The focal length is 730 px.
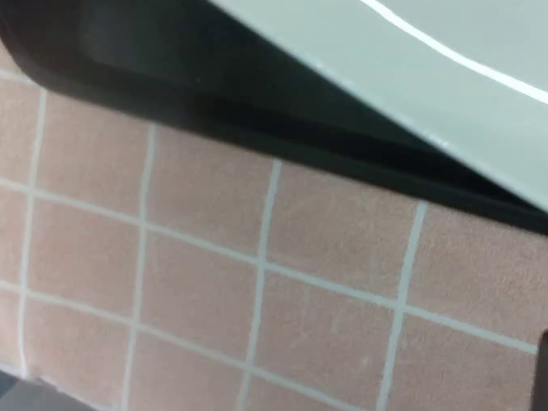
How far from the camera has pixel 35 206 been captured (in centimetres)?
28.4

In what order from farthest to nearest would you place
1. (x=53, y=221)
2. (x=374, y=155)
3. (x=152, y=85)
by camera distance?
1. (x=53, y=221)
2. (x=152, y=85)
3. (x=374, y=155)

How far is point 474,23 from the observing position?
7.64 inches

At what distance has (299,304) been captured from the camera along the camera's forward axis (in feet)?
0.794

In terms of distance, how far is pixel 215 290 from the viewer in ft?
0.841

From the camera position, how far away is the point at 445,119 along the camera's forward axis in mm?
204

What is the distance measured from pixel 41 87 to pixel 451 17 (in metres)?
0.149

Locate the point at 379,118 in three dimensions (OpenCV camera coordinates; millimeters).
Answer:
(31, -26, 213)

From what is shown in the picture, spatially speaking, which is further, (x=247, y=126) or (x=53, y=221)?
(x=53, y=221)

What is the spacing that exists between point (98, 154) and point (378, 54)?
11.1 centimetres

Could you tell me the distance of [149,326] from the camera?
273mm

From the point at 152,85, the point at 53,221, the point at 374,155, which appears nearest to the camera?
the point at 374,155

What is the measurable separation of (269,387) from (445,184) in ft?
0.322

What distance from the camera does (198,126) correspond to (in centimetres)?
23.9

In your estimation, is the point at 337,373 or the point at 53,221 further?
the point at 53,221

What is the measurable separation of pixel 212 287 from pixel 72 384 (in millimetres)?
81

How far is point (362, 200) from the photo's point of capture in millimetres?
223

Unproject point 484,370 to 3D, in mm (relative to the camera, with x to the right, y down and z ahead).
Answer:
(64, 50, 218)

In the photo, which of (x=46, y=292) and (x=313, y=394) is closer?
(x=313, y=394)

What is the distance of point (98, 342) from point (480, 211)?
0.157 metres

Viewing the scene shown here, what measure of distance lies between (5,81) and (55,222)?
0.054 m

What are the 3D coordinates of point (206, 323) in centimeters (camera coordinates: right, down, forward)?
(-2.4, 4.1, 26.1)

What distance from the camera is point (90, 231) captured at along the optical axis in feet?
0.902
